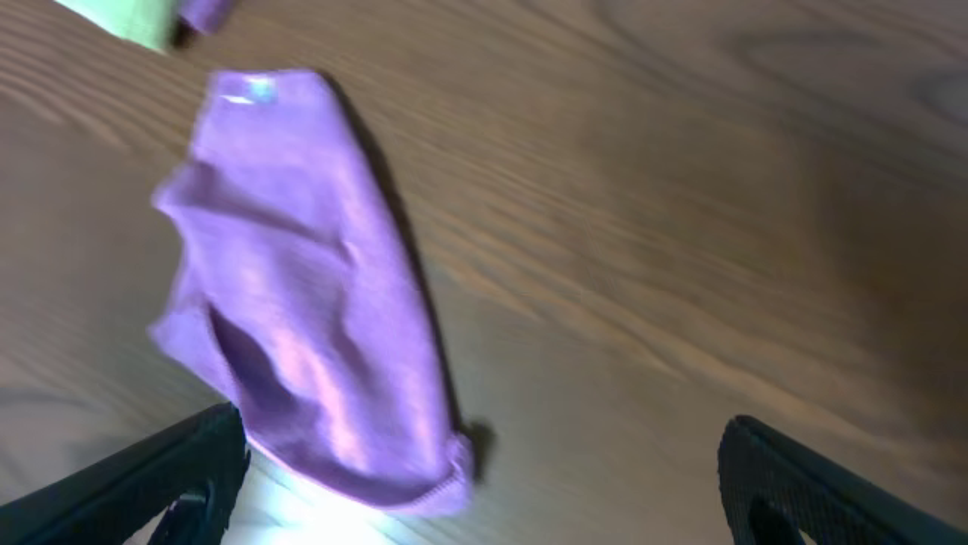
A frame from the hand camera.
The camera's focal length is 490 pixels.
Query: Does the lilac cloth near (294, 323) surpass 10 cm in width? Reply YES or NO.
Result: YES
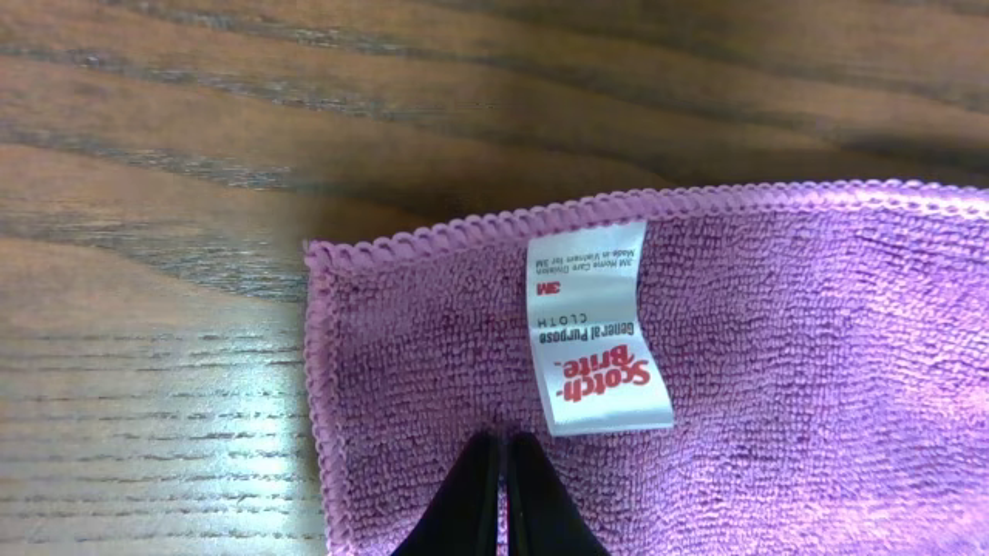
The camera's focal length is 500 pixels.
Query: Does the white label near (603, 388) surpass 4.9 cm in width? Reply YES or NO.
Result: NO
